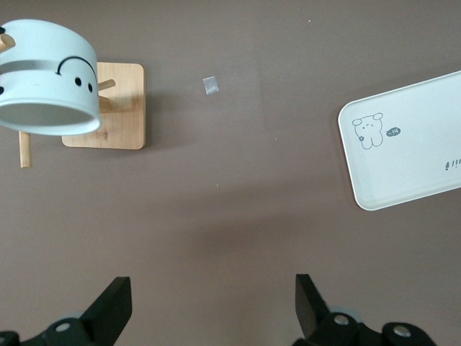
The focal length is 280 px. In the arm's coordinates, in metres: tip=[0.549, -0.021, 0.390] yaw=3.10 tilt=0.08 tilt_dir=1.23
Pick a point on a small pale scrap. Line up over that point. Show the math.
Small pale scrap: pixel (210, 83)
Spot straight below the gripper: (232, 173)
Gap right in the picture ≈ -0.038 m
Gap up in the picture ≈ 0.175 m
Picture right, in the arm's axes = (cos(yaw), sin(yaw)) = (cos(3.10), sin(3.10)) = (-0.999, 0.042)
Picture up, in the arm's axes = (-sin(yaw), cos(yaw)) = (-0.042, -0.999)
Move = gap right × picture right + gap up × picture up = -0.038 × (-0.999, 0.042) + 0.175 × (-0.042, -0.999) = (0.031, -0.176) m
Goal = tip + move = (0.549, -0.021) + (0.031, -0.176) = (0.580, -0.197) m
Distance to move = √(0.031² + (-0.176)²) = 0.179 m
Lined up before moving (within 0.02 m)? 0.179 ≥ 0.02, so no
